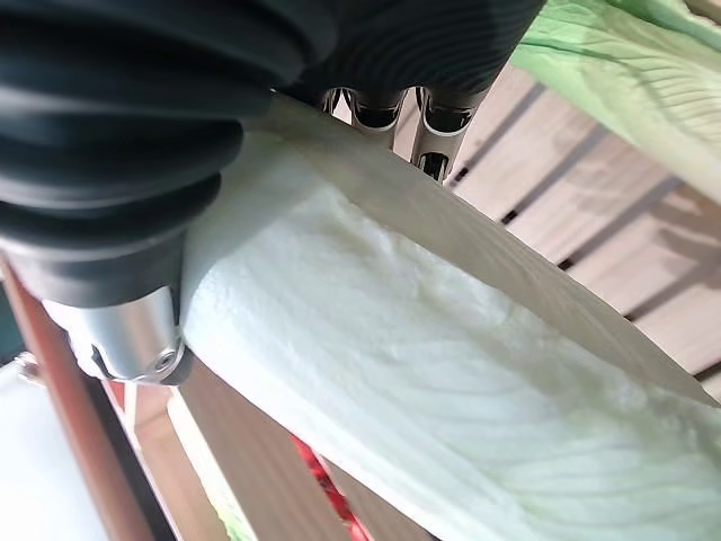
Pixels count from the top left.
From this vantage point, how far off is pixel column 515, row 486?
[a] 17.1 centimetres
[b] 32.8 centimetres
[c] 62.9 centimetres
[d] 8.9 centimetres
d

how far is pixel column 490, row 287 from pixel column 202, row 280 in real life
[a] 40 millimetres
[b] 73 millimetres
b

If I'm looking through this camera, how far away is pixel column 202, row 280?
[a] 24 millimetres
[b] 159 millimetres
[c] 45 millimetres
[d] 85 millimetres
d

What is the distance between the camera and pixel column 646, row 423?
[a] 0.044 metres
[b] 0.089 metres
b

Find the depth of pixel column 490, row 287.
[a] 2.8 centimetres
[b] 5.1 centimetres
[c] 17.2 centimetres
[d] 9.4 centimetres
d

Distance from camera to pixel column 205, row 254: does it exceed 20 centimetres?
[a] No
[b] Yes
a

